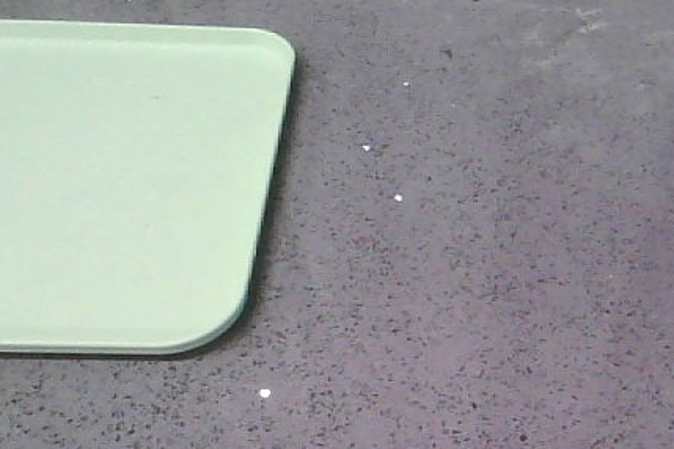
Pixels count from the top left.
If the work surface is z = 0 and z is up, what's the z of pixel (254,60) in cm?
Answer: Its height is 0 cm.
